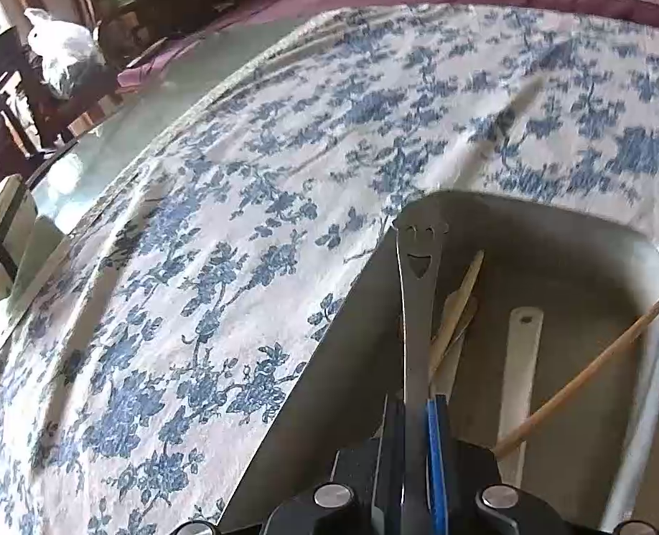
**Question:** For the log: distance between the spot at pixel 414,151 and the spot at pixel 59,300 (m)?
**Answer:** Approx. 0.329 metres

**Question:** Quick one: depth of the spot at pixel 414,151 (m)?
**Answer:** Approx. 0.308 metres

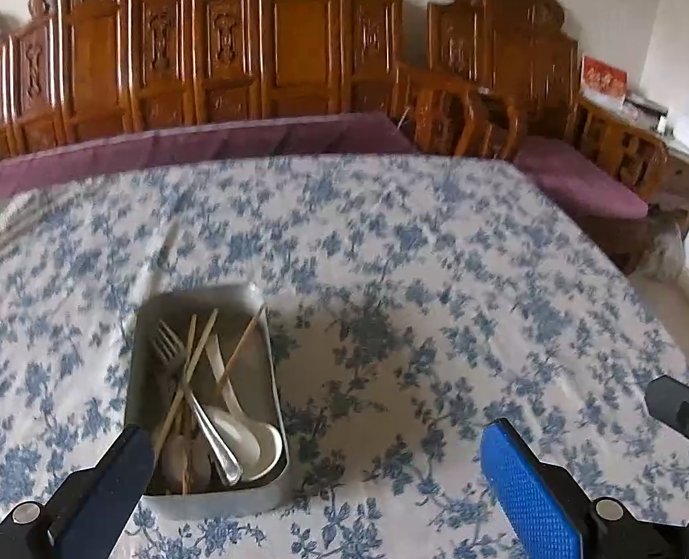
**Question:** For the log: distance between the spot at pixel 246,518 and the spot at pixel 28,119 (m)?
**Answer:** Approx. 1.498 metres

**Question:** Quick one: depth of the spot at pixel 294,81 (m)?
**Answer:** Approx. 1.231 metres

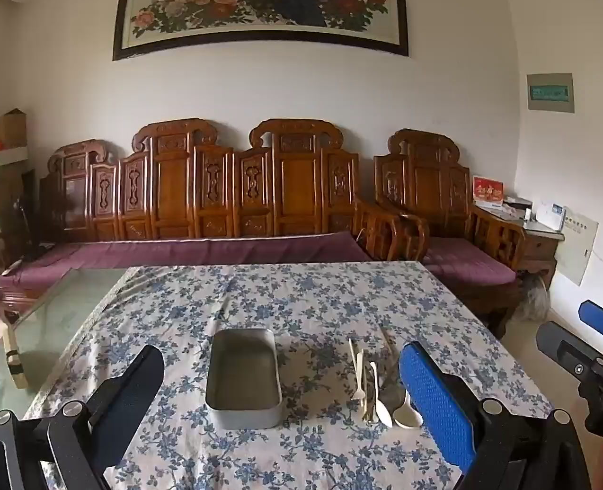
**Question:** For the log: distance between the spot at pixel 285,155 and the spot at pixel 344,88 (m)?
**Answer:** Approx. 0.541 metres

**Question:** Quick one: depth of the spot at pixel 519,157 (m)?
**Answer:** Approx. 1.712 metres

